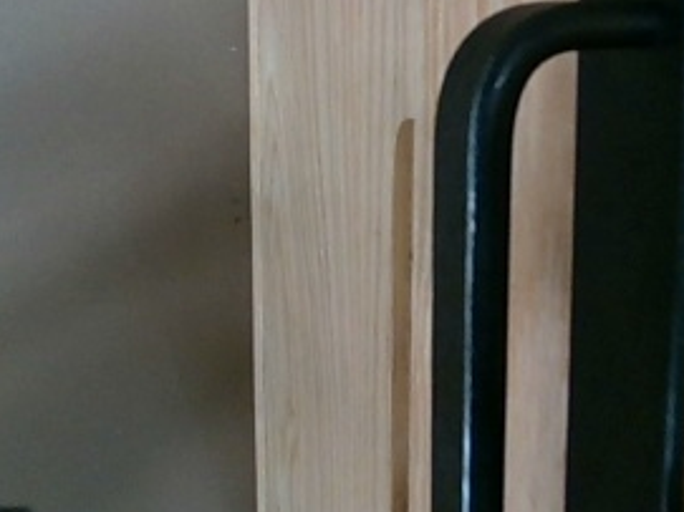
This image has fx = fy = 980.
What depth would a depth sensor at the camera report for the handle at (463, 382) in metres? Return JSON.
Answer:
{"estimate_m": 0.144}
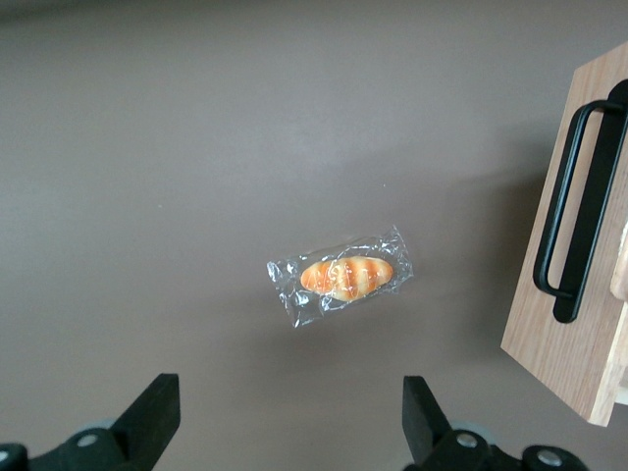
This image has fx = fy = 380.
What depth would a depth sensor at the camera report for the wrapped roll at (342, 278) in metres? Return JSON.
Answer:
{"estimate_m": 0.523}
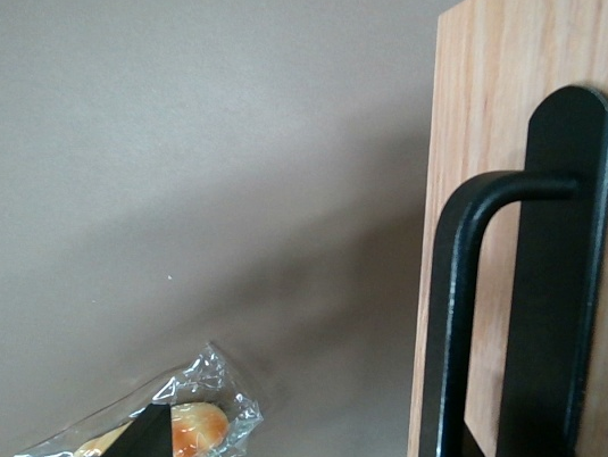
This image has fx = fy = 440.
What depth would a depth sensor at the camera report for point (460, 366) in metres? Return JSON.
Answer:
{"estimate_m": 0.100}
